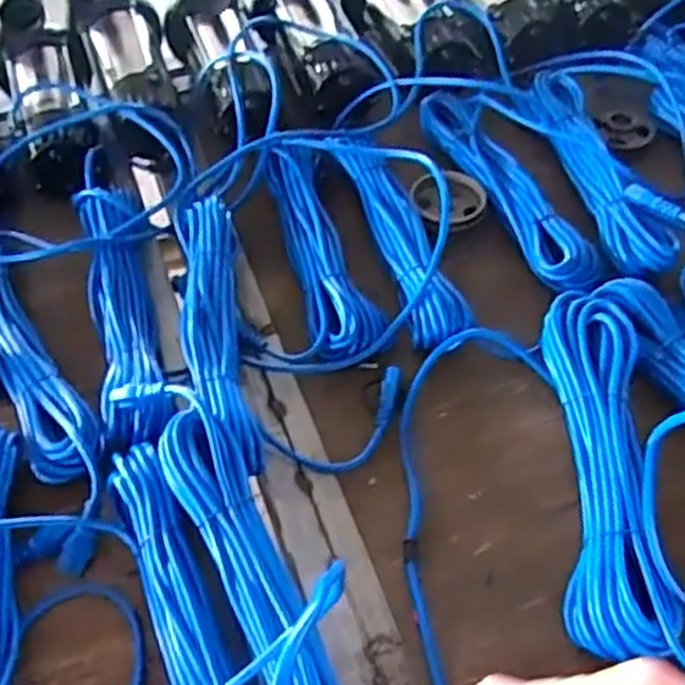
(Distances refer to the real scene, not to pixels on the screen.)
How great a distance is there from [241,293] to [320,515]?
29.4 cm

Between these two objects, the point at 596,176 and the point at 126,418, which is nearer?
the point at 126,418

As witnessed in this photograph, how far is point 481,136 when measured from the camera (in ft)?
3.34

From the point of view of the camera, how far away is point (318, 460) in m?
0.75

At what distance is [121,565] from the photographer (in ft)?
2.25

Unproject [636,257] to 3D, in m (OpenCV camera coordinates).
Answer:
(0.322, -0.093, 0.885)

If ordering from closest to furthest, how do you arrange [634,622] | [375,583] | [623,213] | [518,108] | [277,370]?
[634,622] → [375,583] → [277,370] → [623,213] → [518,108]

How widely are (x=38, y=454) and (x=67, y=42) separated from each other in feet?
2.06

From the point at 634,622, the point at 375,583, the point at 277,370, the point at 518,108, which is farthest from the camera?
the point at 518,108

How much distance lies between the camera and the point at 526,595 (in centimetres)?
67.8

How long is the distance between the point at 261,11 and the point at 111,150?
311mm

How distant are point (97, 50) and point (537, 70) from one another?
1.935 ft

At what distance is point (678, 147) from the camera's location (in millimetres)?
1041

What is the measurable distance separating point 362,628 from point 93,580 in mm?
235

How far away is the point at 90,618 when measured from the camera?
667mm

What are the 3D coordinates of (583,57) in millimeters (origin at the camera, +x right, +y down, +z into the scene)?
(320, -377, 1089)

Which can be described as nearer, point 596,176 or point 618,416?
point 618,416

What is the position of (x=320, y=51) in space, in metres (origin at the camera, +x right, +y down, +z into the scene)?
(-0.028, -0.373, 1.058)

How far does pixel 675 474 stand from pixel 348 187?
0.51 m

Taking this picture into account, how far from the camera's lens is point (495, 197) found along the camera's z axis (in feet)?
3.15

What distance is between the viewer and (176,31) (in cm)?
115.0

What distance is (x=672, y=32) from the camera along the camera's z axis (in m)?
1.15

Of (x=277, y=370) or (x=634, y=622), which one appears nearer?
(x=634, y=622)
